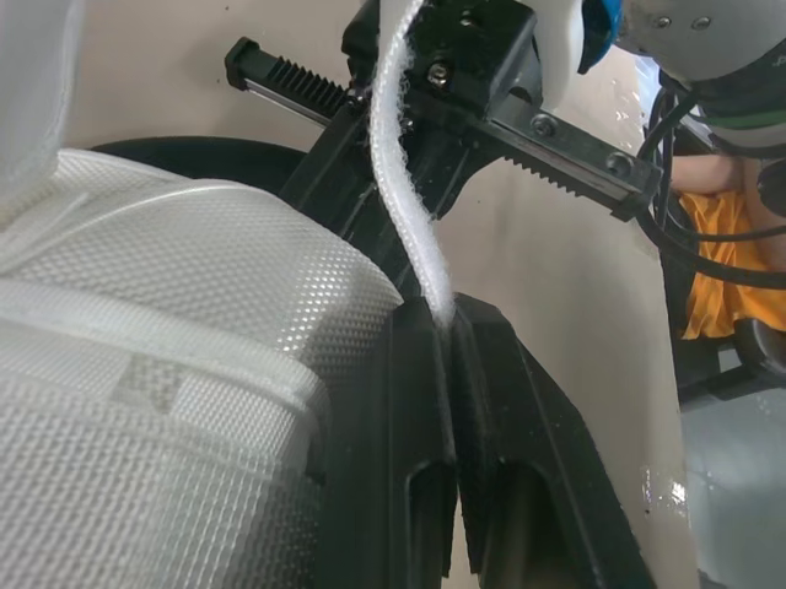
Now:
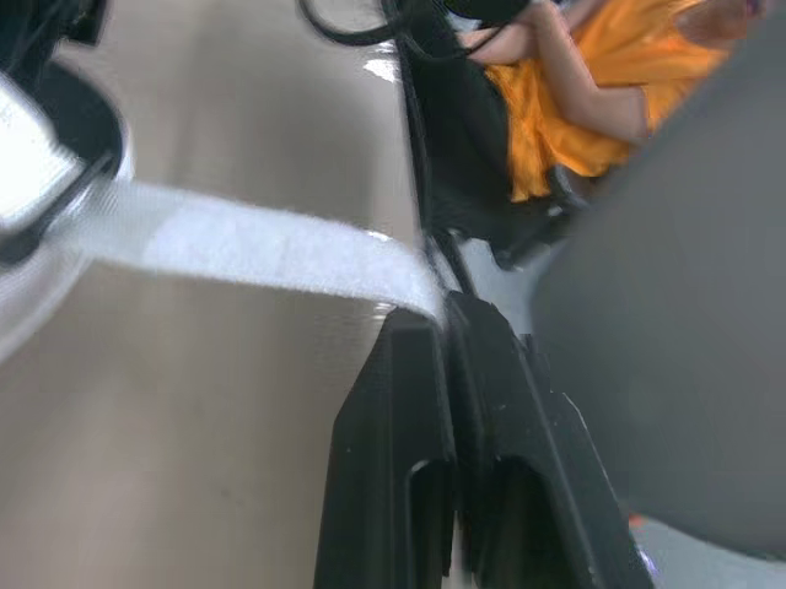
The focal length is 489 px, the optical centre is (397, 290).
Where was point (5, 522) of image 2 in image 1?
out of view
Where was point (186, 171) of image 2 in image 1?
hidden
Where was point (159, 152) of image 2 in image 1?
hidden
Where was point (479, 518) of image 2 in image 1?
on the gripper
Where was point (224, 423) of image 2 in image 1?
out of view
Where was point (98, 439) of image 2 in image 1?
out of view
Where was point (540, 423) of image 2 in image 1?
on the gripper
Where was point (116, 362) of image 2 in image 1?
out of view
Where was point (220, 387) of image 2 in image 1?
out of view
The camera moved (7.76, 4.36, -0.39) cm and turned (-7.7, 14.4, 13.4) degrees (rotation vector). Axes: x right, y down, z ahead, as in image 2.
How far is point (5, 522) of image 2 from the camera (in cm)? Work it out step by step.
Match in image 1: out of view, so can't triangulate
Depth ≈ 11.1 cm
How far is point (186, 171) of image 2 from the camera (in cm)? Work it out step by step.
Match in image 1: hidden, so can't triangulate
Depth ≈ 18.5 cm
